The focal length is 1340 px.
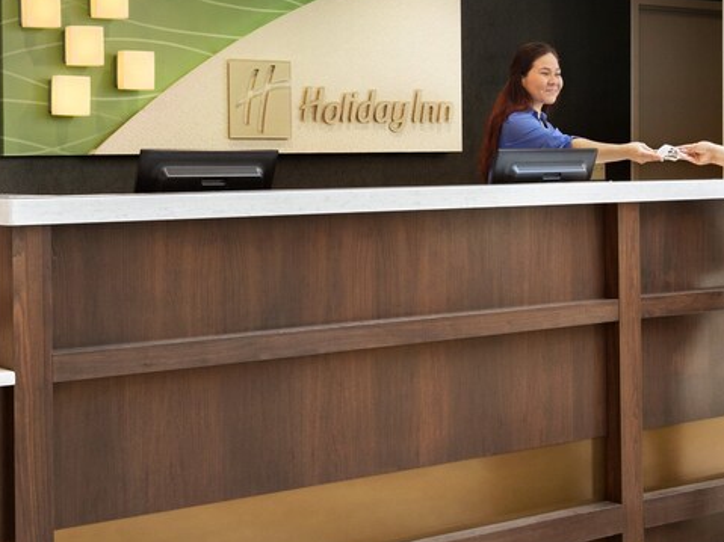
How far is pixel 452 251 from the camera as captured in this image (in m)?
4.08

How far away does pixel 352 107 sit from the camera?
6.87m

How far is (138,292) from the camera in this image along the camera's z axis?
3478mm

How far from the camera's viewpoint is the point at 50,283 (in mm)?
3269

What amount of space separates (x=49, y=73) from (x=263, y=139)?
3.85ft

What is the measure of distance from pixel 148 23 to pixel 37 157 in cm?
83

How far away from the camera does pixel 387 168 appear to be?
711 centimetres

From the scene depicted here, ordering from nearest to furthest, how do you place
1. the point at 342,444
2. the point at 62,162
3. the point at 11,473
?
the point at 11,473, the point at 342,444, the point at 62,162

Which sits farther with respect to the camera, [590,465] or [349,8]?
[349,8]

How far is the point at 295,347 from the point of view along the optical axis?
3.72m

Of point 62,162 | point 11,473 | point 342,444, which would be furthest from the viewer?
point 62,162

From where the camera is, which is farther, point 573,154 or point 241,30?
point 241,30

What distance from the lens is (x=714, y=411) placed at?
4803mm

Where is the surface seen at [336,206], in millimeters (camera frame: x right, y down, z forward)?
(-72, -181, 3727)

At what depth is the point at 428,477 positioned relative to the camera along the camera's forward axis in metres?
4.10

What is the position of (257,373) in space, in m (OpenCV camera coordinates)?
(-0.29, 0.28, 3.71)

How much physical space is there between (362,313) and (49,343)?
0.99 metres

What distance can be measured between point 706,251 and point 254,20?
106 inches

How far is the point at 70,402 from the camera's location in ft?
11.1

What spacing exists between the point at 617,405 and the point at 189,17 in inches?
115

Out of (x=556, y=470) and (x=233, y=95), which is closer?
(x=556, y=470)

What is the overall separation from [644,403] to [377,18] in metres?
3.04

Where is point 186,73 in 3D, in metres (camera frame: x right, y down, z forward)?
(-0.82, -0.93, 6.27)
